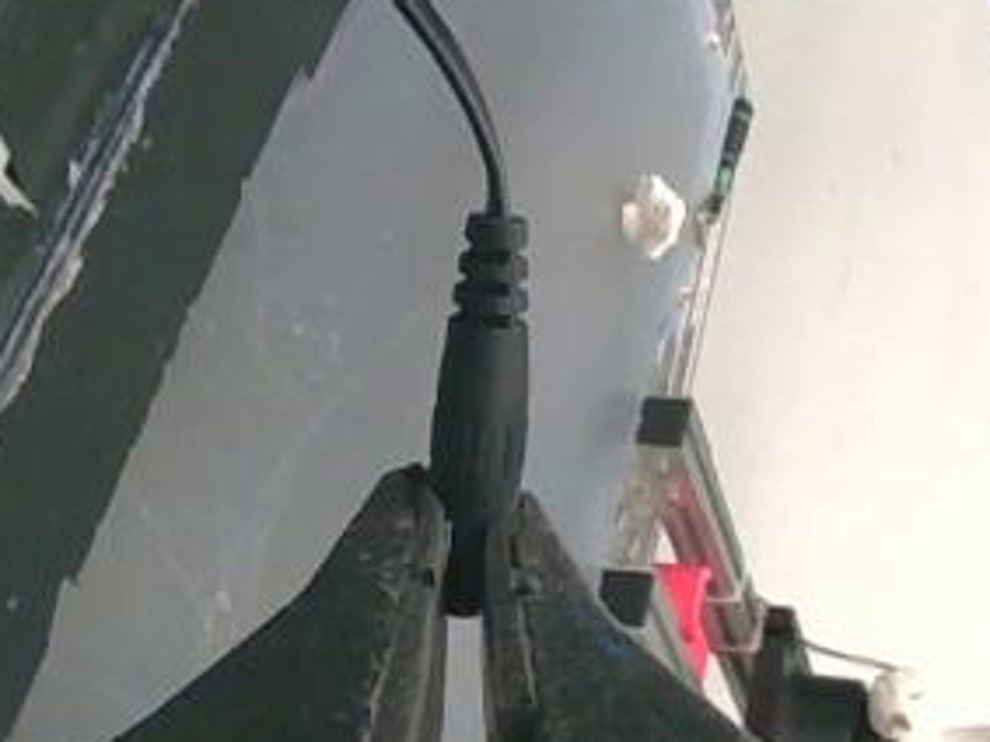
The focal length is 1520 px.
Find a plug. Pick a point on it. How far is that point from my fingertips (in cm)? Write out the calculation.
Where the fingertips would meet: pixel (459, 506), depth ≈ 14.9 cm
Plug: pixel (484, 355), depth ≈ 13.8 cm
Forward = object depth - fingertip depth = 13.8 - 14.9 = -1.1 cm
Right of the fingertips ≈ 0.2 cm
Down from the fingertips ≈ -1.5 cm
Distance = √(forward² + right² + down²) = √((-1.1)² + 0.2² + (-1.5)²) = 1.9 cm
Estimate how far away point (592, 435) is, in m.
0.753
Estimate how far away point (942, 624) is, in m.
2.504
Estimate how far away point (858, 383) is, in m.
2.731
